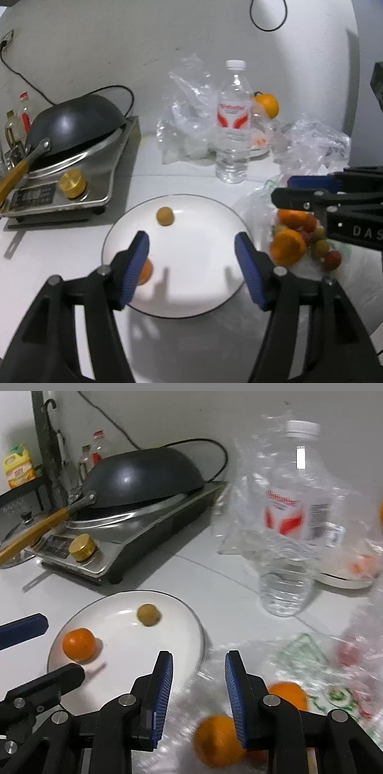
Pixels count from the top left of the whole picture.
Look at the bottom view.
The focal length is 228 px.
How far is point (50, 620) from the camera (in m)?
0.306
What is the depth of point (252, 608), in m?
0.293
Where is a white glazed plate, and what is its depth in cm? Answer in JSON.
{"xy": [197, 628], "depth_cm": 23.1}
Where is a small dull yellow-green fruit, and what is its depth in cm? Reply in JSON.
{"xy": [147, 614], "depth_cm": 26.1}
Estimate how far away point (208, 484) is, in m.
0.525
